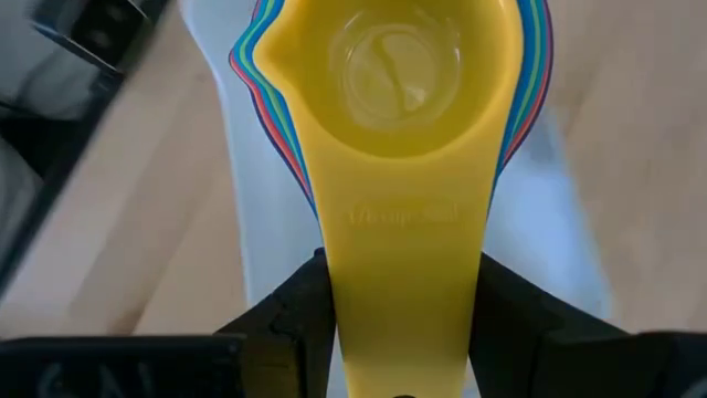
What's the camera depth reading for the yellow cup @ column 393, row 76, in centimetres? No need to be exact. Write numbers in words.
Eight centimetres
Okay, pixel column 476, row 236 versus pixel column 239, row 135: which one's closer to the camera?
Pixel column 476, row 236
Depth-wise, which is further back, pixel column 654, row 271 or pixel column 45, row 181?
Pixel column 45, row 181
What's the distance from my viewpoint to pixel column 558, row 135, in centimetres? No need to be exact. Write numbers in words.
Twenty-two centimetres
Looking at this photo, what's the depth of pixel column 28, row 348, in centimetres? No need to be exact. Write numbers in words.
Three centimetres
Let me know the depth of pixel column 660, row 254. Give it in centimetres. No need to be exact. Write numbers in words.
Twenty centimetres
